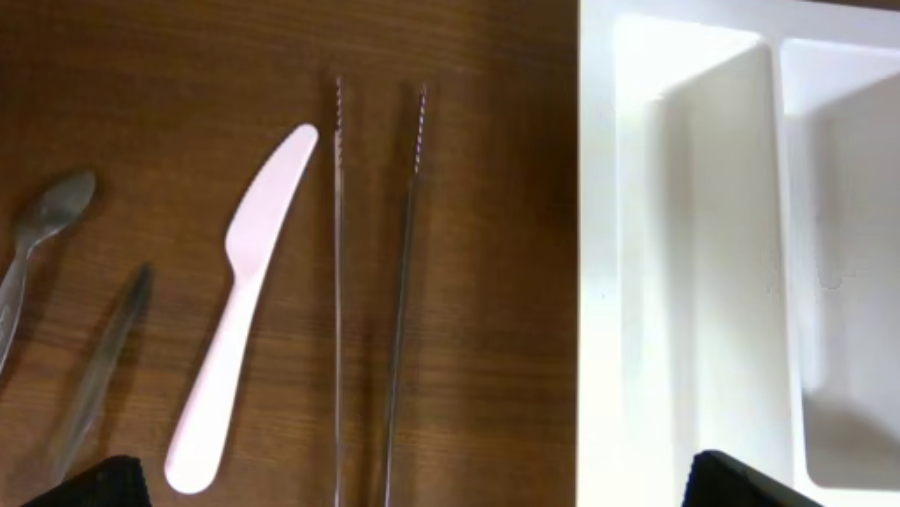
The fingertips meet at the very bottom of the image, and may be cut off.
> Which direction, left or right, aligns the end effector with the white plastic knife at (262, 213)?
left
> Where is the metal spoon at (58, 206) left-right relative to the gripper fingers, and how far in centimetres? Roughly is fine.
16 left
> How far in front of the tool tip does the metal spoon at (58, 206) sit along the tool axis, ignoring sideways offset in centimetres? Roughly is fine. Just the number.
17
